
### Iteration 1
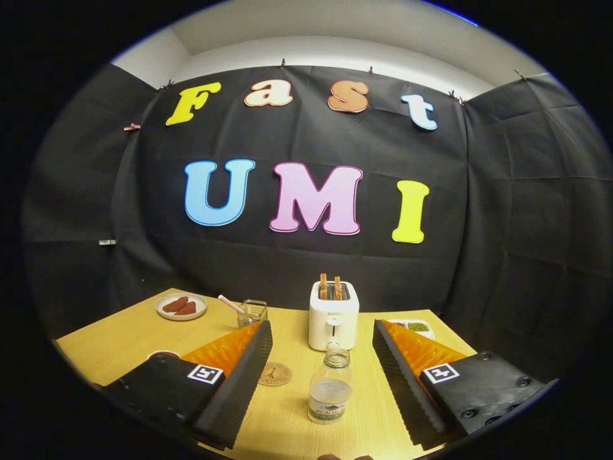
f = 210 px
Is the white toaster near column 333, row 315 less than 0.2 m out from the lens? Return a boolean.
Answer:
false
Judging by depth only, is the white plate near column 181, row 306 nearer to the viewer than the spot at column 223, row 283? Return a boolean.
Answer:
true

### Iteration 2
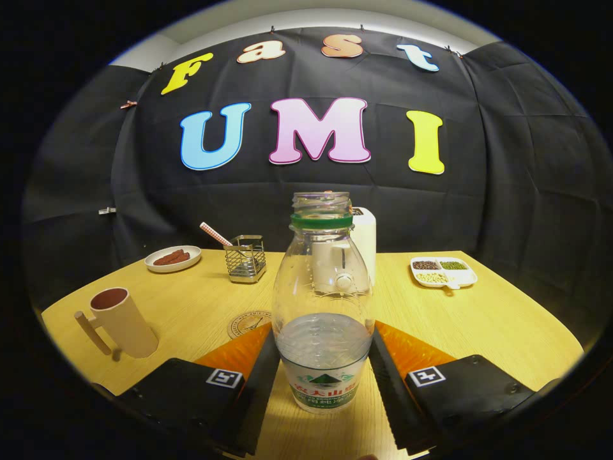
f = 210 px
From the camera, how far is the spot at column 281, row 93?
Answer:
0.599 m
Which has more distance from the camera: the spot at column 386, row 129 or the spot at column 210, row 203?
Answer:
the spot at column 210, row 203
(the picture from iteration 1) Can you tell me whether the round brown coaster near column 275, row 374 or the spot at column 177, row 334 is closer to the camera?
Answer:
the round brown coaster near column 275, row 374
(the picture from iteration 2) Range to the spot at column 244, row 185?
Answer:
0.682 m
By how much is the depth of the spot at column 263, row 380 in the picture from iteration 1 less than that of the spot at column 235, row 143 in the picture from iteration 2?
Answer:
0.364 m
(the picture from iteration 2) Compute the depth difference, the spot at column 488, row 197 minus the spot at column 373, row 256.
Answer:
0.234 m
